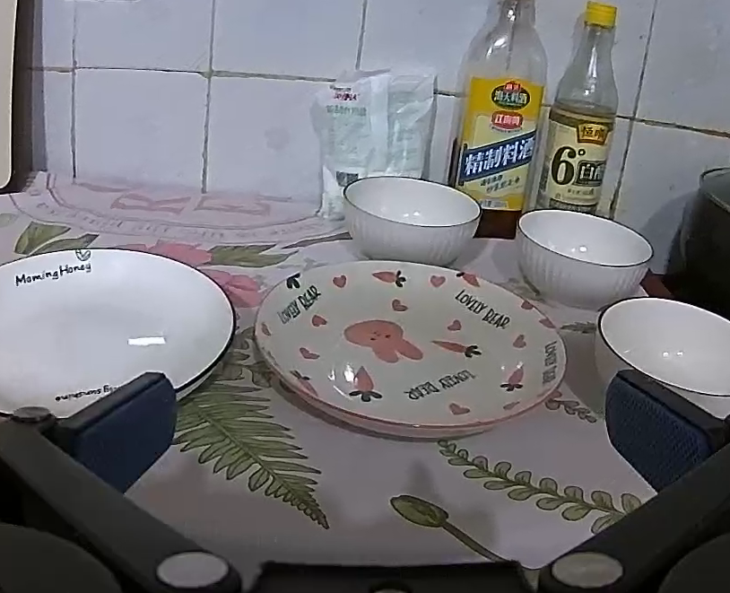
Please tell me the depth of the surface at (470, 157) as seen from the camera. Answer in metres. No need to be exact. Reply in plain English.

I'd say 0.63 metres.

How far is it from the surface at (134, 552) over to the surface at (235, 62), in metres? No need to be exact. Reply in plain English.

Close to 0.65 metres.

Which is more close to camera, the surface at (121, 101) or the surface at (553, 477)? Reply in plain English.

The surface at (553, 477).

Has the surface at (134, 552) got more than 0.04 metres of space between it and the camera? Reply YES or NO.

YES.

I'm trying to figure out if the surface at (720, 268) or the surface at (53, 463) is closer to the camera. Which? Reply in plain English.

The surface at (53, 463) sits closer.

How long would a straight line from the surface at (470, 157) to the surface at (53, 463) be, in metres? No need to be exact. Reply in plain English.

roughly 0.59 metres

Tell me how far into the scene the surface at (235, 62) sits, measured from the camera. Answer in metres. No need to be exact. Reply in plain English.

The surface at (235, 62) sits about 0.64 metres away.

Taking depth into account, what's the distance between the surface at (121, 101) and the surface at (720, 268), in metres? No need to be exact. Reply in plain English.

About 0.62 metres.

